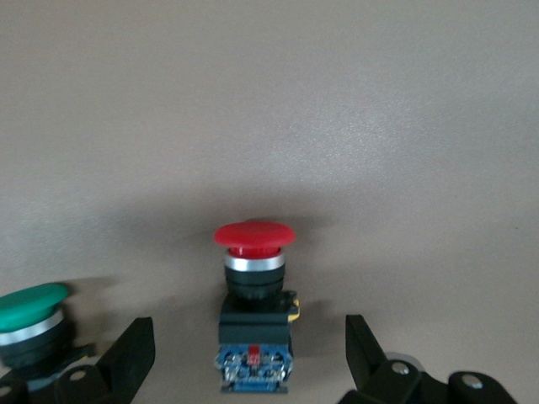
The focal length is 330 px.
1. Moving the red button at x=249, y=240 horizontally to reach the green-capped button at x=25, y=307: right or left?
left
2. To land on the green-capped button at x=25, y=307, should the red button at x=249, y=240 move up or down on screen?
down
